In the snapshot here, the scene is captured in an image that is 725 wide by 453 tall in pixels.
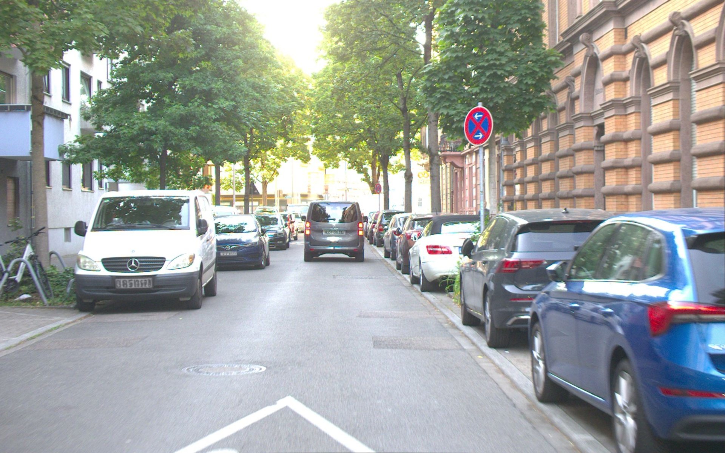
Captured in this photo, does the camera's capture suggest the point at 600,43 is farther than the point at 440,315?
Yes

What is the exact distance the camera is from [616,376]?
7.52 meters

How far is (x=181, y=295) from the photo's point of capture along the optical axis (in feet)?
63.1

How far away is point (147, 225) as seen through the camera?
65.3ft

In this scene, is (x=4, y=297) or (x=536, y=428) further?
(x=4, y=297)

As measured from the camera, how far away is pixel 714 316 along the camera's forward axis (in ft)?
21.9

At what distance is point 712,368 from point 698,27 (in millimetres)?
17782

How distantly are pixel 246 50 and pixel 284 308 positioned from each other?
17.3 metres

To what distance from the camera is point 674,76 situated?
25162mm

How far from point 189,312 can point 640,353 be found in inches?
507

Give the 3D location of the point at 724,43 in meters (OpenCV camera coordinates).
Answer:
(6.12, -2.99, 21.75)

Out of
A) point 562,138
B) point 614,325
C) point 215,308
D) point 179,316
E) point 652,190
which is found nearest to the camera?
point 614,325

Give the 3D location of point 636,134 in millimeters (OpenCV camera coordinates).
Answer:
(6025, -1884, 28216)

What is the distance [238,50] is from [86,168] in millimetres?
9903

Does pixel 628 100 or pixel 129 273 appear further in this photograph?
pixel 628 100

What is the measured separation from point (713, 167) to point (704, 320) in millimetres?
16417

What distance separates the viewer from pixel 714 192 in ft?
73.8

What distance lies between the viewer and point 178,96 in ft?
115

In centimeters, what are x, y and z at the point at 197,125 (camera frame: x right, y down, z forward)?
(-437, -258, 3473)

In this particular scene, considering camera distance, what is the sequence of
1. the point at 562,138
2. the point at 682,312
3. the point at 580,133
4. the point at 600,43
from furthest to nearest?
the point at 562,138
the point at 580,133
the point at 600,43
the point at 682,312

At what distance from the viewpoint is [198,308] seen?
1975 cm

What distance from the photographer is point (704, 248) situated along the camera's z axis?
22.4ft

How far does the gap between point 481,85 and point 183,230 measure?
532 cm
